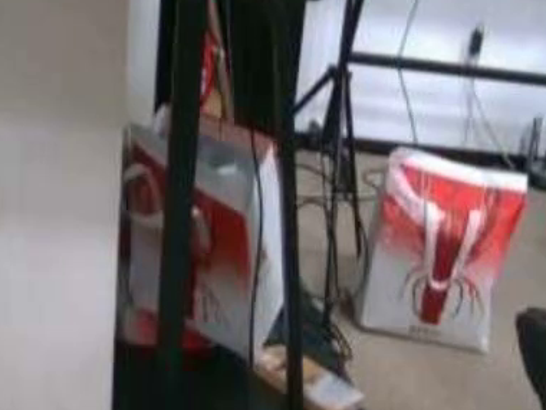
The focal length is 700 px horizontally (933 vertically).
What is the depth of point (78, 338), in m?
0.91
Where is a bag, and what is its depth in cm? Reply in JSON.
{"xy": [446, 216], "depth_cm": 147.8}
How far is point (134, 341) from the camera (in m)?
1.22
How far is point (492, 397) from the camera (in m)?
1.41
